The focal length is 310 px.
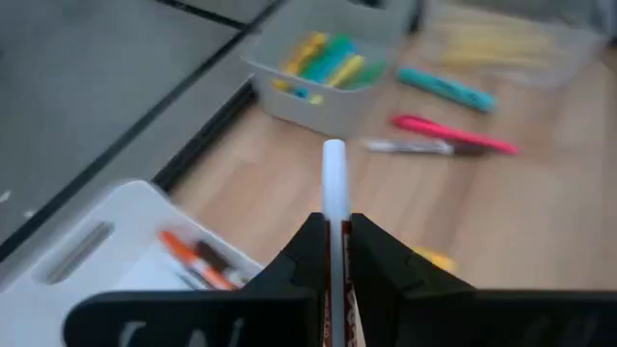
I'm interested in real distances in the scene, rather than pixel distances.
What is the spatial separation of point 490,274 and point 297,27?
364 mm

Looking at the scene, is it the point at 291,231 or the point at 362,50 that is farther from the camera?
the point at 362,50

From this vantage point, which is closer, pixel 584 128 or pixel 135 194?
pixel 135 194

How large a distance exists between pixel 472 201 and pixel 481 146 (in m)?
0.070

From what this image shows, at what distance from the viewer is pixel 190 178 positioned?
12.85 inches

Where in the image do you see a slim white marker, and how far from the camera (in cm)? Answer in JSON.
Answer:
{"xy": [334, 178], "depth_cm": 10.3}

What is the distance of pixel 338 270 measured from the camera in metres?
0.091

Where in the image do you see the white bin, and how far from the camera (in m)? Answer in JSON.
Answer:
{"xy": [115, 245], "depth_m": 0.269}

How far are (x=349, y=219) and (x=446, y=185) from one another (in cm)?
24.5

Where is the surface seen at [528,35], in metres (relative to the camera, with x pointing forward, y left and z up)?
(0.383, -0.270, 0.175)

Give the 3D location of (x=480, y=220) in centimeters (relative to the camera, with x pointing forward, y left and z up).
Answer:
(29.1, -15.9, -4.1)

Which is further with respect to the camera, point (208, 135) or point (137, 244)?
point (208, 135)

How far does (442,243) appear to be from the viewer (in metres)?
0.281

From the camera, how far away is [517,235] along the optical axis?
0.927 feet

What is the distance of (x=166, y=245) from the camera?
0.286 metres

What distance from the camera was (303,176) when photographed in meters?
0.324

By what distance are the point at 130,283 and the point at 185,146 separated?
0.145 meters

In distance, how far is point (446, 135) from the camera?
0.340 metres

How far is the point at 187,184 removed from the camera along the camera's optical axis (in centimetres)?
32.3
